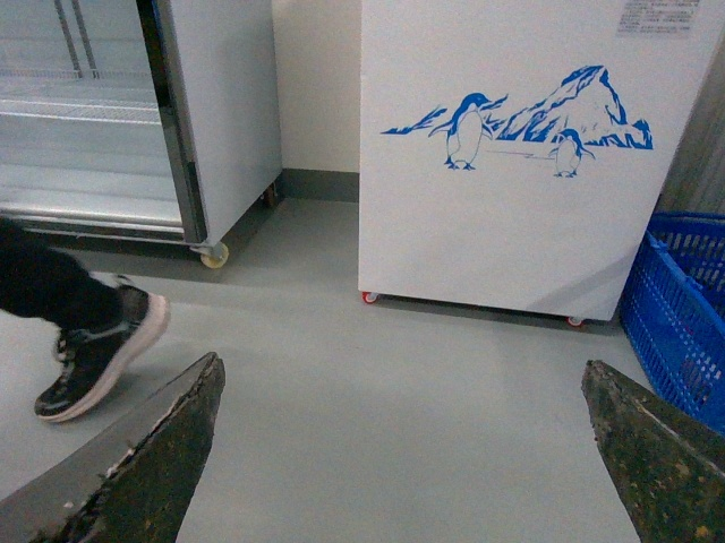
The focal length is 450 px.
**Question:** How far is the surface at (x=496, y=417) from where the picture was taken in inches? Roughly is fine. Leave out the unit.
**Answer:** 29

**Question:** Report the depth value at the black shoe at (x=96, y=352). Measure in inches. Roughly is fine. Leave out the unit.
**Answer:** 30

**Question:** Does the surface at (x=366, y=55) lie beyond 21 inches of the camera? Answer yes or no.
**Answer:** yes

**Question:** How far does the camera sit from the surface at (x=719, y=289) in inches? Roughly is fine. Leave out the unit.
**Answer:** 37

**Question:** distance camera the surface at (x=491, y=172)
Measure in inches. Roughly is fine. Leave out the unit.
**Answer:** 30

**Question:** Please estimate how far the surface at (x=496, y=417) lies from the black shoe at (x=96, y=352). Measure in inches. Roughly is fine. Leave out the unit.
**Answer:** 27

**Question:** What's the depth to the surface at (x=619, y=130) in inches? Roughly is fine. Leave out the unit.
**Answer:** 27

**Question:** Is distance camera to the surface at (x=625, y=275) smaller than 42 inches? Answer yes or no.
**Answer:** yes

